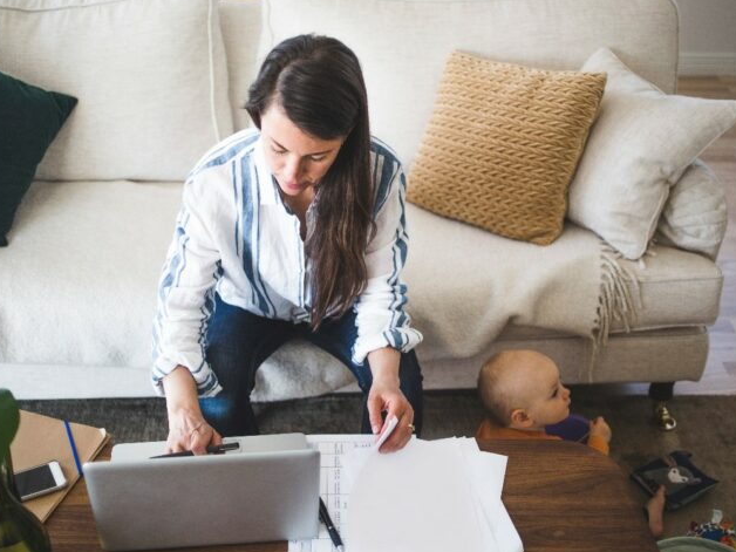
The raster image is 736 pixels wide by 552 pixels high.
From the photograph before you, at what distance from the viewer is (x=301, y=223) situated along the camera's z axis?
4.66 ft

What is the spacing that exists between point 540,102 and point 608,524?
3.15ft

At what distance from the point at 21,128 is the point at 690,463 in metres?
1.58

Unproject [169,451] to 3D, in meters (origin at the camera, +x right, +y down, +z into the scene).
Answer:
(-0.25, 0.22, 1.07)

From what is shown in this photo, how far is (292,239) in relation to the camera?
4.63ft

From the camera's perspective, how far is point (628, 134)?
1.80 m

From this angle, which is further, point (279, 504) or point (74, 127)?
point (74, 127)

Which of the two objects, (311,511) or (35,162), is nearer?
(311,511)

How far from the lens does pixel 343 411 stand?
6.53ft

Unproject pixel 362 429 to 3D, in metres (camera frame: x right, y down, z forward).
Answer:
(-0.01, 0.27, 1.52)

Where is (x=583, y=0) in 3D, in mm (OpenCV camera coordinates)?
(499, -640, 2016)

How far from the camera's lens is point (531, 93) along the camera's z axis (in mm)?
1829

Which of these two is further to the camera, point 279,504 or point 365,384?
point 365,384

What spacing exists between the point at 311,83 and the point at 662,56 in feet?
3.93

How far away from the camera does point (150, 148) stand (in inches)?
78.2

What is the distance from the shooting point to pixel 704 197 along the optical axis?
1796mm

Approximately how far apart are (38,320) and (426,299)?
77 cm

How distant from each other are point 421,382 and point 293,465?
57 cm

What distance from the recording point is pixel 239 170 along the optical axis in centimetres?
137

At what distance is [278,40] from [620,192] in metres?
0.84

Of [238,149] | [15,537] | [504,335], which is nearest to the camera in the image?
[15,537]

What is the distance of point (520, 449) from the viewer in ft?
4.17

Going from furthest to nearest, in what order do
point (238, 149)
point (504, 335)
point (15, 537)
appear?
point (504, 335) > point (238, 149) > point (15, 537)
